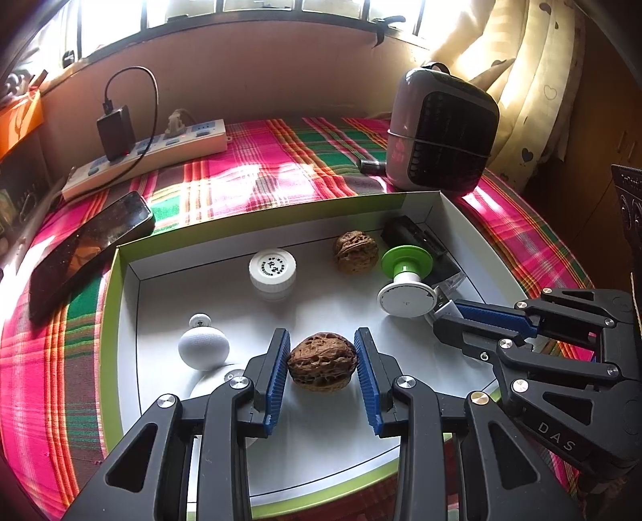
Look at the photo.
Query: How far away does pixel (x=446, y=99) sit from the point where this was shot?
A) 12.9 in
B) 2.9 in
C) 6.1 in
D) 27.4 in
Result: C) 6.1 in
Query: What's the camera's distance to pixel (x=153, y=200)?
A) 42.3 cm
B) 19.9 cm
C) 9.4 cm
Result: B) 19.9 cm
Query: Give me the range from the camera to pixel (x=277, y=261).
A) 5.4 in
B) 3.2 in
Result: A) 5.4 in
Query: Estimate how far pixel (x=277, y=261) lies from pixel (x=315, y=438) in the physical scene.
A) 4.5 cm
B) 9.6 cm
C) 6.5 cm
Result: B) 9.6 cm
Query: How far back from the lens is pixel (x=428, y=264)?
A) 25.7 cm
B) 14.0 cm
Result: B) 14.0 cm
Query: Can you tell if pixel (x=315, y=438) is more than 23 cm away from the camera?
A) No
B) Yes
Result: A) No
